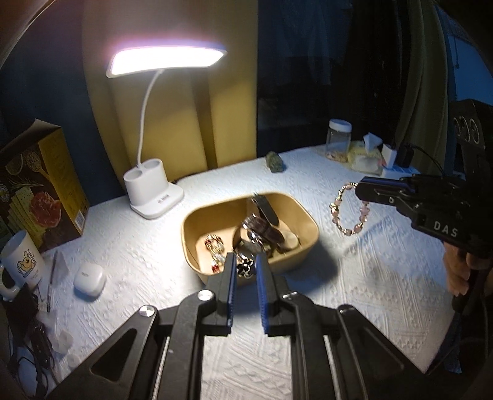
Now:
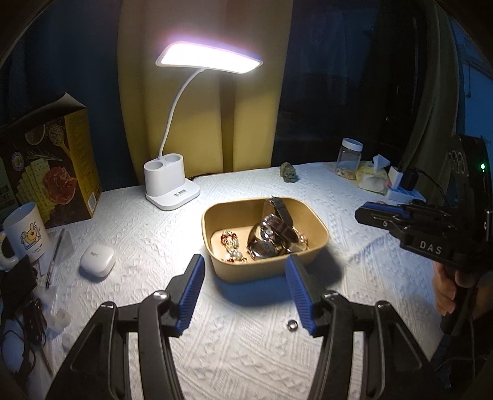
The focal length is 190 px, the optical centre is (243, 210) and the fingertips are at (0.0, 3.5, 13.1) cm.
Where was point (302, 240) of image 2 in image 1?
[292, 237]
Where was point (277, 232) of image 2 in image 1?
[260, 235]
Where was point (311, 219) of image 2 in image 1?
[298, 213]
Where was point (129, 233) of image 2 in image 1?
[117, 247]
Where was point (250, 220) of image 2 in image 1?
[235, 220]
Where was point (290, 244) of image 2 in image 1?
[275, 244]
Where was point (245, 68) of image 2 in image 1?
[210, 60]
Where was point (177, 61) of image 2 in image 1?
[129, 69]
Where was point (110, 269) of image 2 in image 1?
[102, 287]
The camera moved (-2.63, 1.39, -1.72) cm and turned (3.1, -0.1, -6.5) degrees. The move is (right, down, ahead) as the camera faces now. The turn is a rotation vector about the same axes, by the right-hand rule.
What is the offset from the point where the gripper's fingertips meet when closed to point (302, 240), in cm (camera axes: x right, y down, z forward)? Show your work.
Match in image 1: (292, 237)
Lens distortion: too large to triangulate
Estimated depth ≈ 27.9 cm
Right of the camera ≈ 9.0 cm
Down from the camera ≈ 4.7 cm
From the fingertips = (right, down, depth) − fingertips = (9.0, 4.7, 27.9) − (0.0, 3.5, 13.1) = (9.0, 1.2, 14.8) cm
Between the fingers? no
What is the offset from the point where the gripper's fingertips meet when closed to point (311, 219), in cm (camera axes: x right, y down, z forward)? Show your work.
Match in image 1: (298, 213)
Lens distortion: small
Without the rotation = (298, 213) rotated by (-3.1, 0.1, 6.5) degrees = (297, 230)
Parallax in x = 297 − 311 = -14 px
Pixels from centre = 297 − 243 = 54 px
Depth = (focal length × move right − pixels from centre × move ahead) / parallax = (190 × (-2.63) − 54 × (-1.72)) / (-14) = (-499.7 − (-92.88)) / (-14) = -406.82 / (-14) = 29.1 cm
Right of the camera ≈ 10.8 cm
Down from the camera ≈ 1.5 cm
From the fingertips = (right, down, depth) − fingertips = (10.8, 1.5, 29.1) − (0.0, 3.5, 13.1) = (10.8, -2.0, 16.0) cm
Between the fingers? no
